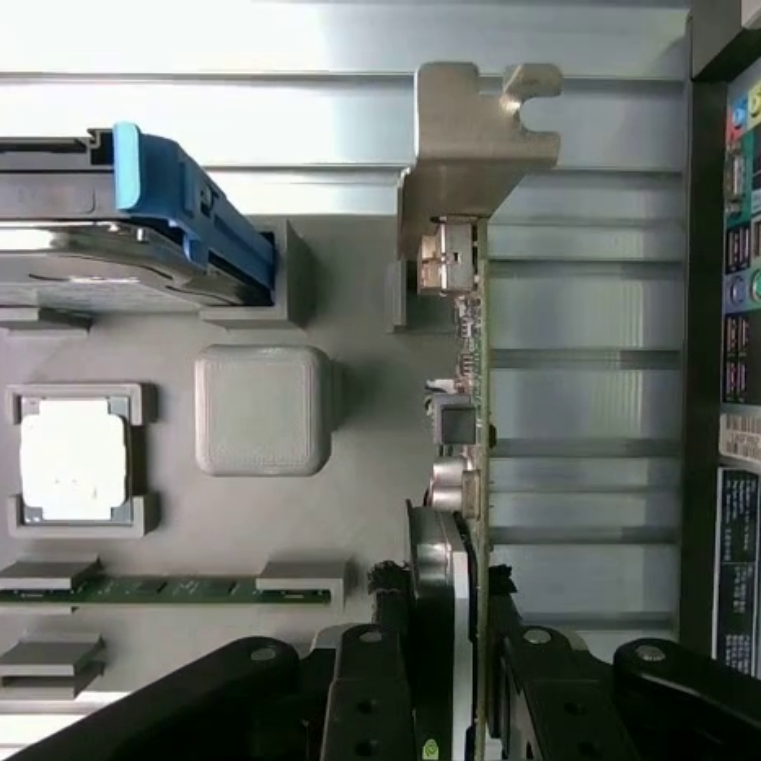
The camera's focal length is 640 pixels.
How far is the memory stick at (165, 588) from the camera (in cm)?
26.5
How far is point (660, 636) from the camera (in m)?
0.288
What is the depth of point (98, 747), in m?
0.078
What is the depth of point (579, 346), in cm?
28.4
